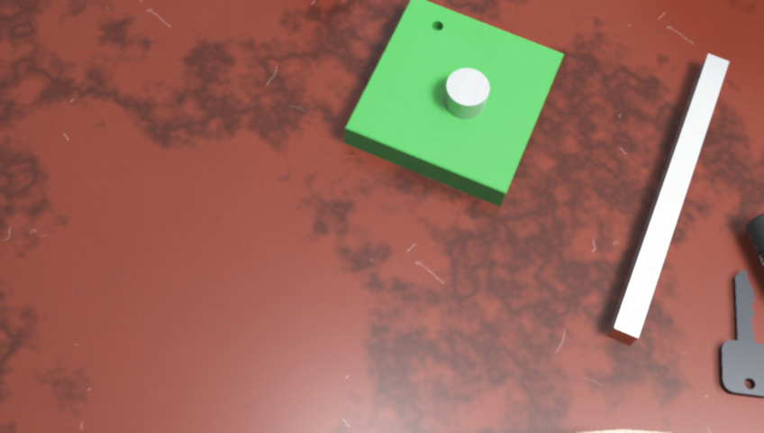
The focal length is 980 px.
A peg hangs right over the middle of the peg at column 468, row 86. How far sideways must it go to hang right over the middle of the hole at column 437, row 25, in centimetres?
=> 3.6
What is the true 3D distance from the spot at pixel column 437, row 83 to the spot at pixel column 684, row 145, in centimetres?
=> 9.8
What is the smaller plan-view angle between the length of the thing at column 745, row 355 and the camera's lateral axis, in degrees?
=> 84
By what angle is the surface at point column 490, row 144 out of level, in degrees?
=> 0
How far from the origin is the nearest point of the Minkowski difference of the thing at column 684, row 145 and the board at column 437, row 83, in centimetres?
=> 5.3
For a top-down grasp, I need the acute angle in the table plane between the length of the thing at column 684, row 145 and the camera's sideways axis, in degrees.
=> 67
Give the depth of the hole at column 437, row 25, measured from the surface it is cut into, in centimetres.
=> 0.5
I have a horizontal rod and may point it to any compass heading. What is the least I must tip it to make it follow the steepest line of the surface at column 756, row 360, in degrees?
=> 0
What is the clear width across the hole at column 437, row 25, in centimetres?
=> 0.5
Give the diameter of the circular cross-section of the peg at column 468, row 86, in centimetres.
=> 1.6
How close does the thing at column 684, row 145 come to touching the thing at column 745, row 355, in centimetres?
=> 2.8
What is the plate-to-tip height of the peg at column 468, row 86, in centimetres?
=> 1.1
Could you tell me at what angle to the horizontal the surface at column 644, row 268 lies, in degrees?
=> 0
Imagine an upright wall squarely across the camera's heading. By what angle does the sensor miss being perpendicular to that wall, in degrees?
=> 24
